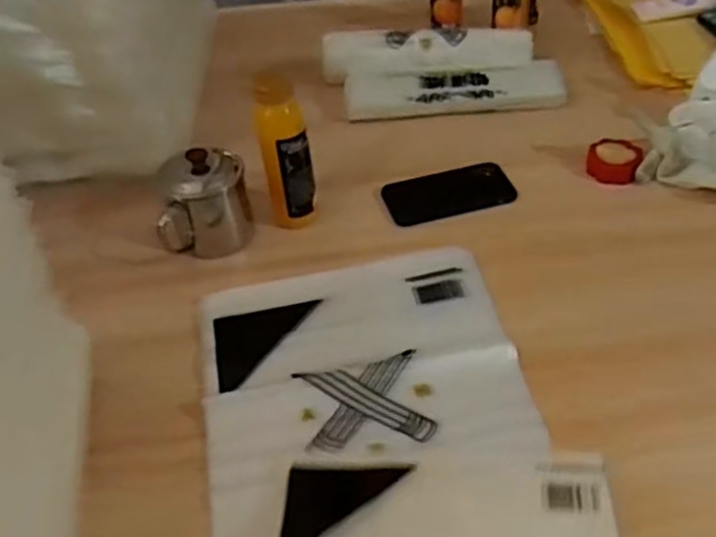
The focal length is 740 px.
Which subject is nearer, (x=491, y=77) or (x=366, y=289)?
(x=366, y=289)

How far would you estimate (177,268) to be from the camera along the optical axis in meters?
0.79

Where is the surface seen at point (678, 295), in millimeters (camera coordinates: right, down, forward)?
(314, 27, 710)

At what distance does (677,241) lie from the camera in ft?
2.50

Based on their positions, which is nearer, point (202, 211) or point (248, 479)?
point (248, 479)

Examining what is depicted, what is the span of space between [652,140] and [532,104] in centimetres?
16.8

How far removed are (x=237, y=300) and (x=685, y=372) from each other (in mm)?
433

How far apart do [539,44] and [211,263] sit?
0.58 m

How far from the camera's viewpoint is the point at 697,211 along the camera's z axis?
800 millimetres

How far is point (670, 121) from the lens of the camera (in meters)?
0.91

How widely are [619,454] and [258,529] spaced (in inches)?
11.62

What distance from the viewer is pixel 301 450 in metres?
0.62

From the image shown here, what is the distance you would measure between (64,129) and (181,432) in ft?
1.32

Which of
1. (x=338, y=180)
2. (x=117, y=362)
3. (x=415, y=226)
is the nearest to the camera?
(x=117, y=362)

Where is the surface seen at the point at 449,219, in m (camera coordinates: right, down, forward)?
(0.103, -0.055, 0.827)

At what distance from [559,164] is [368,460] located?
1.526ft

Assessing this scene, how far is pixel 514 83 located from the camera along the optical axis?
3.174ft

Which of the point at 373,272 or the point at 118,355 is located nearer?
the point at 118,355

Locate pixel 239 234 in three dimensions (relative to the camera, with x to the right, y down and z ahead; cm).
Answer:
(-12.9, -3.7, 82.0)

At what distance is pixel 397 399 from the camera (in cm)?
65.2

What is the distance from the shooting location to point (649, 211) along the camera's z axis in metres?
0.81

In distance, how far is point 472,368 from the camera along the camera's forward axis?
664 mm

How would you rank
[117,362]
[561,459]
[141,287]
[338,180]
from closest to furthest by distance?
[561,459], [117,362], [141,287], [338,180]
